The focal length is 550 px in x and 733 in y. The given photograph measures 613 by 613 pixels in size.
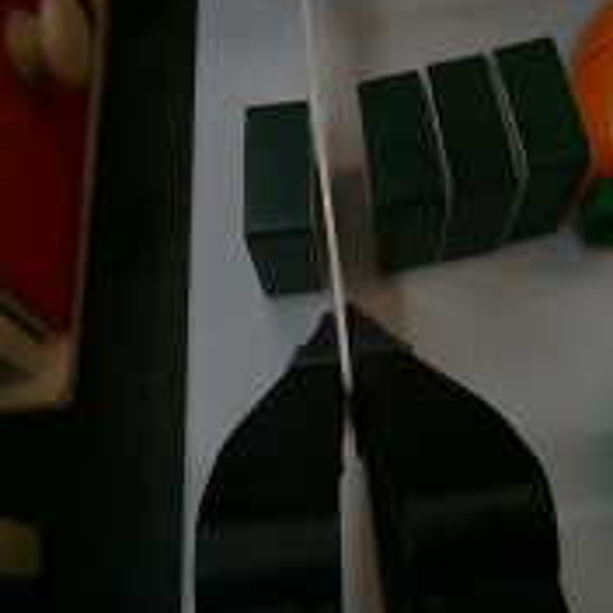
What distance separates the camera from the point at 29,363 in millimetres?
195

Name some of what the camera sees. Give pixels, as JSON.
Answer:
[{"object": "blade", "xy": [315, 148]}]

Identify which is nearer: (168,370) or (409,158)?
(409,158)

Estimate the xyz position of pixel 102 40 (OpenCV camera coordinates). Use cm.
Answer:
(-9.3, -9.2, 24.9)

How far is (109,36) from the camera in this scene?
0.25 m

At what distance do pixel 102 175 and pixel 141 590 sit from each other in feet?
0.41

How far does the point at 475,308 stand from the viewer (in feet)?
0.64

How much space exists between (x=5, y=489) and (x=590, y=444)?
20.2 centimetres

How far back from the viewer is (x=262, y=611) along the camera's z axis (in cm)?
7.3

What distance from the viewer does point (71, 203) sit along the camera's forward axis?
21.1 centimetres

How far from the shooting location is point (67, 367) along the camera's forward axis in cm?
20.2

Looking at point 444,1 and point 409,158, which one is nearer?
point 409,158

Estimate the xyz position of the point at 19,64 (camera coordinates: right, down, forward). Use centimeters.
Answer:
(-9.4, -5.9, 17.9)

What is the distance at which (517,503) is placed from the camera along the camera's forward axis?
0.07 m

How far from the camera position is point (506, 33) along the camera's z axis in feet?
0.74

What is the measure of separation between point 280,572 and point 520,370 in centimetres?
13.8

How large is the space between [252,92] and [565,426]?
0.518ft
